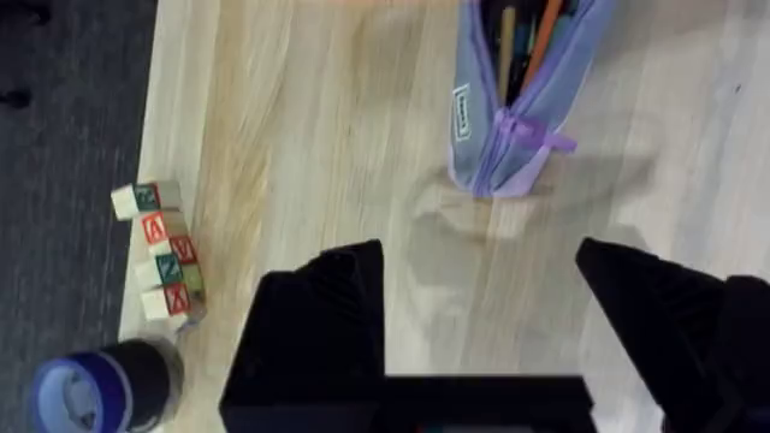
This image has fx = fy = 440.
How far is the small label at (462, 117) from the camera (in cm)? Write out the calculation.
Actual span ≈ 3.9 cm
Edge pixels: (461, 87), (463, 140)
Span in pixels = √((463 - 461)² + (140 - 87)²) = 53 px
Distance from the camera = focal length · actual span / span in pixels = 440 · 3.9 / 53 = 32.4 cm
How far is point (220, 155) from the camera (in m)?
0.47
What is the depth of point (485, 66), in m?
0.28
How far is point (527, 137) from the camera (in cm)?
28.9
